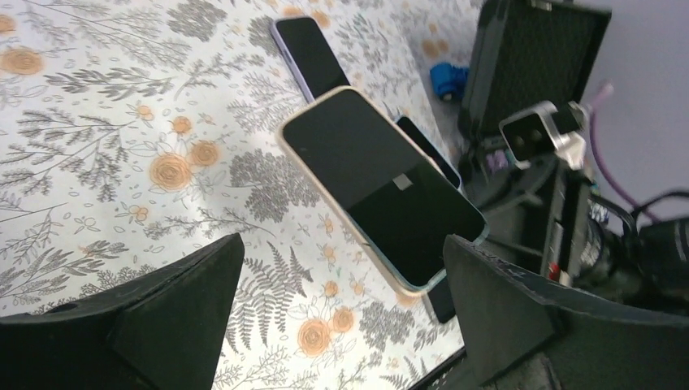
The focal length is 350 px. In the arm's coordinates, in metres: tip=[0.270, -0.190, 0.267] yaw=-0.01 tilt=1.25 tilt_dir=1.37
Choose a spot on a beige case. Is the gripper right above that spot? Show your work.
Beige case: at (398, 284)
Spot straight below the gripper: (220, 286)
Gap right in the picture ≈ 0.065 m
Gap up in the picture ≈ -0.011 m
Picture right, in the arm's axes = (cos(yaw), sin(yaw)) = (cos(-0.01), sin(-0.01)) = (1.000, -0.010)
Picture up, in the arm's axes = (-sin(yaw), cos(yaw)) = (0.010, 1.000)
Move = gap right × picture right + gap up × picture up = 0.065 × (1.000, -0.010) + (-0.011) × (0.010, 1.000) = (0.065, -0.012) m
Goal = tip + move = (0.270, -0.190) + (0.065, -0.012) = (0.335, -0.202) m
Length of the move = √(0.065² + (-0.012)²) = 0.066 m
Lined up (within 0.02 m)? 0.066 ≥ 0.02, so no
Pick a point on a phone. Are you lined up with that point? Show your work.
Phone: at (295, 32)
Spot straight below the gripper: (220, 286)
Gap right in the picture ≈ 0.054 m
Gap up in the picture ≈ 0.340 m
Picture right, in the arm's axes = (cos(yaw), sin(yaw)) = (cos(-0.01), sin(-0.01)) = (1.000, -0.010)
Picture up, in the arm's axes = (-sin(yaw), cos(yaw)) = (0.010, 1.000)
Move = gap right × picture right + gap up × picture up = 0.054 × (1.000, -0.010) + 0.340 × (0.010, 1.000) = (0.057, 0.339) m
Goal = tip + move = (0.270, -0.190) + (0.057, 0.339) = (0.327, 0.149) m
Length of the move = √(0.057² + 0.339²) = 0.344 m
Lined up (within 0.02 m)? 0.344 ≥ 0.02, so no
